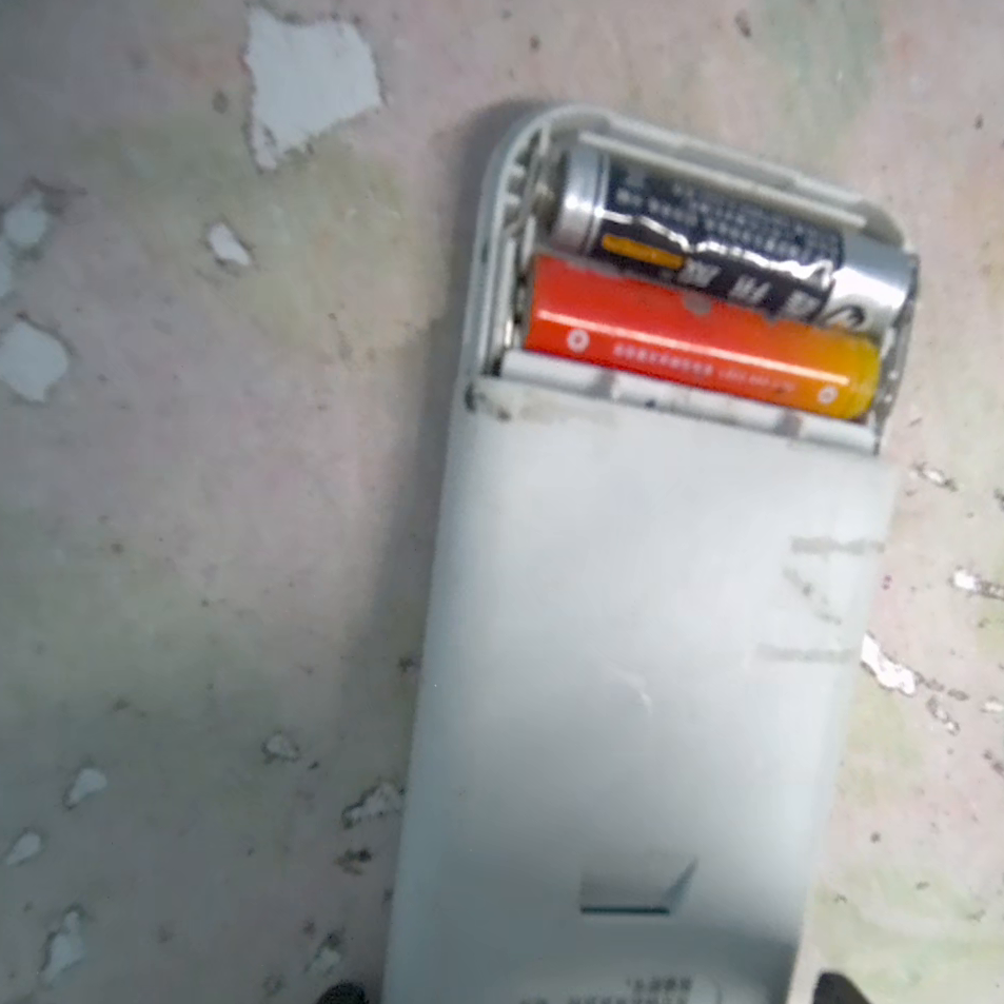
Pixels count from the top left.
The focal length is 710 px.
Question: Find the depth of the orange cylindrical battery. (Unit: mm) A rough figure will do. Write numbers in words.
Answer: seventy-six millimetres

Question: how long is the orange cylindrical battery actually, not in the image
(Unit: mm) A rough figure will do. Write numbers in words.
Answer: forty-two millimetres

